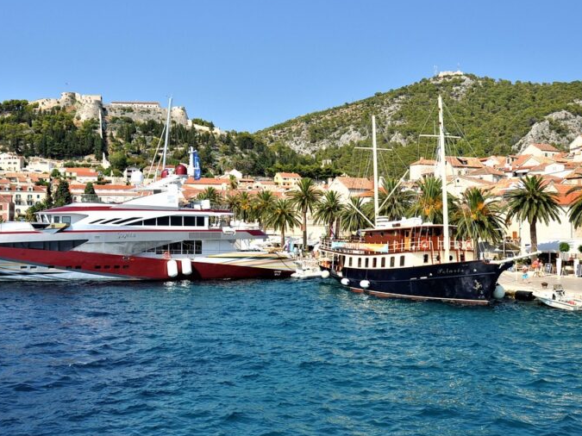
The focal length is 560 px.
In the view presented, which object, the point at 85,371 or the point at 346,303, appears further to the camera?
the point at 346,303

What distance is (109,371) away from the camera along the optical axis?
1712 cm

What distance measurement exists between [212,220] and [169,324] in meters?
18.0

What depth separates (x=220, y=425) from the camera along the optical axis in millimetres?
12994

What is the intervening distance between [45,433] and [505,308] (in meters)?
24.0

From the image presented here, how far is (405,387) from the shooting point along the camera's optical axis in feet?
54.0

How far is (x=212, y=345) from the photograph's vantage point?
2100cm

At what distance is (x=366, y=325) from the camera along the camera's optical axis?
83.9ft

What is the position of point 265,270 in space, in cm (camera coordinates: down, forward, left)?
(409, 4309, 202)

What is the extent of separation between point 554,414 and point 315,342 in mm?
9571

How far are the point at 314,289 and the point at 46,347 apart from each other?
21.4m

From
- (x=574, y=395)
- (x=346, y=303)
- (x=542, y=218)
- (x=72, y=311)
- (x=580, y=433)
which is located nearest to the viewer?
(x=580, y=433)

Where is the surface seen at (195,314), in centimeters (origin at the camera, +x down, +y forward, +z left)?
(475, 2719, 469)

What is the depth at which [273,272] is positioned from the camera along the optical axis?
142ft

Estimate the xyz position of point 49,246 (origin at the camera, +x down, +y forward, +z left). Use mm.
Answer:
(1912, 37226, 16389)

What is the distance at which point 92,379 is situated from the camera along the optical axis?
16.2 m

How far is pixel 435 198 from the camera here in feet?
164

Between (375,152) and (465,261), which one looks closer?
(465,261)

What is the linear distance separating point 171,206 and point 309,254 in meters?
22.5

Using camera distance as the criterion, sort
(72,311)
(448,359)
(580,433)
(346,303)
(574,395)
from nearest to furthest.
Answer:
1. (580,433)
2. (574,395)
3. (448,359)
4. (72,311)
5. (346,303)

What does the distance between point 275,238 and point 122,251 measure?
40168 mm

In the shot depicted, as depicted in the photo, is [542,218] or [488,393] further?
[542,218]

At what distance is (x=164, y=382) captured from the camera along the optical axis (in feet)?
53.1
